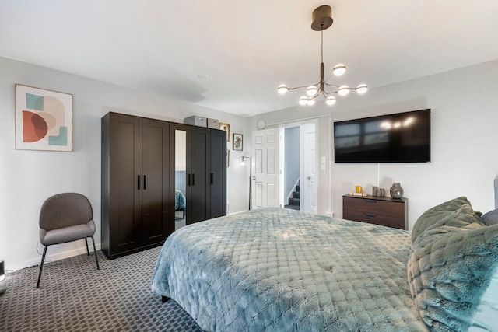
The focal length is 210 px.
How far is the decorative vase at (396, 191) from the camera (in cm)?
320.5
